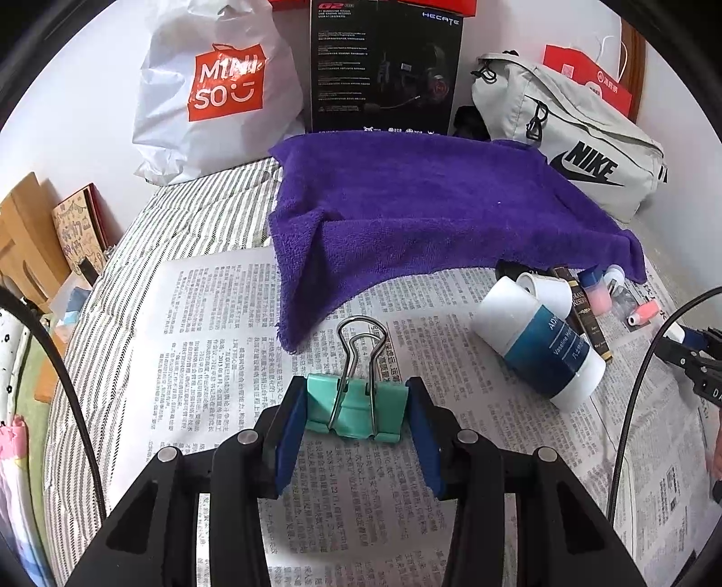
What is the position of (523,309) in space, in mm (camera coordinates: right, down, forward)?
(80, -2, 116)

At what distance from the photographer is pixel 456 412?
0.119 meters

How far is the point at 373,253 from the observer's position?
0.501ft

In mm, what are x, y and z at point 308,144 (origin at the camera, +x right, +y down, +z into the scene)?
(-51, -180, 253)

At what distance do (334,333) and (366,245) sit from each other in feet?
0.164

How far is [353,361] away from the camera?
0.136 meters

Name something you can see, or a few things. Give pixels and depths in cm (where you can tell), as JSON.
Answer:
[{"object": "black headset box", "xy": [384, 68]}, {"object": "white Miniso bag", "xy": [212, 90]}, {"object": "mint-green binder clip", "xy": [354, 409], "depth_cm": 10.7}, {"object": "wooden rack", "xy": [27, 235]}, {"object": "newspaper", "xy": [217, 343], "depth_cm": 13.7}]

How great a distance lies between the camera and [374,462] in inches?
4.11

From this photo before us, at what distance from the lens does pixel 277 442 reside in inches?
2.89

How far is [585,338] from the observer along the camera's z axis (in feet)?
0.431

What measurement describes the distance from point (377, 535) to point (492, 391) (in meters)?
0.088

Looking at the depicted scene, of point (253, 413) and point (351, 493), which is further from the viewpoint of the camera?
point (253, 413)

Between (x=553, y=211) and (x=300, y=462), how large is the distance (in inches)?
13.45

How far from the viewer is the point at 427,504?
0.091 m

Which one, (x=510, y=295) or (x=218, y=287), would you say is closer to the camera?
(x=510, y=295)

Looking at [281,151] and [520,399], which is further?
[281,151]

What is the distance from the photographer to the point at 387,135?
0.904ft

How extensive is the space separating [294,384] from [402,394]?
0.043m
